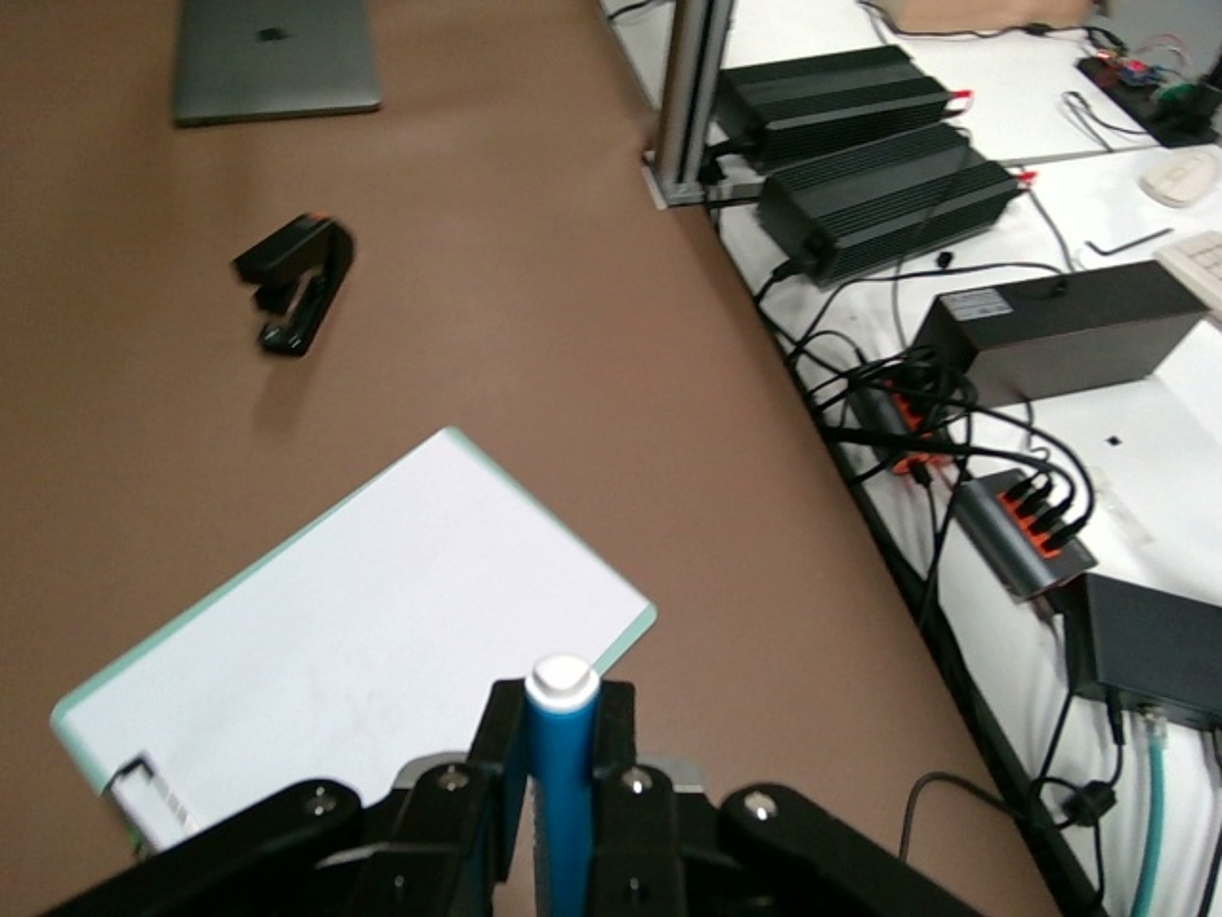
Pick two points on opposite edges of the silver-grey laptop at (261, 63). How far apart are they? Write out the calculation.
True size ~ 21.0 cm
Opposite edges: (176, 63), (373, 63)
Size in the image = 373 - 176 = 197 px
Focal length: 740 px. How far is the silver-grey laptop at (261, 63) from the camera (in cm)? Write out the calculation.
Depth = focal length * true size / size in the image = 740 * 21.0 / 197 = 78.9 cm
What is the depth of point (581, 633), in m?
0.492
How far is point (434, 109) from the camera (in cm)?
81.5
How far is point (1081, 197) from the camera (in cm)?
83.8
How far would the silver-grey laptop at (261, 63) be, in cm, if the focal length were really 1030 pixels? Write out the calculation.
Depth = focal length * true size / size in the image = 1030 * 21.0 / 197 = 109.8 cm
